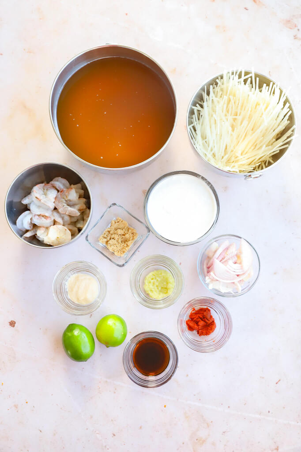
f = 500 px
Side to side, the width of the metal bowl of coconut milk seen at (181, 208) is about 12 centimetres.
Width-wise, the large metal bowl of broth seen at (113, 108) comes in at 19 centimetres.
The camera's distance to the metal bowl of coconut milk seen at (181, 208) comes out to 76 centimetres.
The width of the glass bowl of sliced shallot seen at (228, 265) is 10 centimetres.
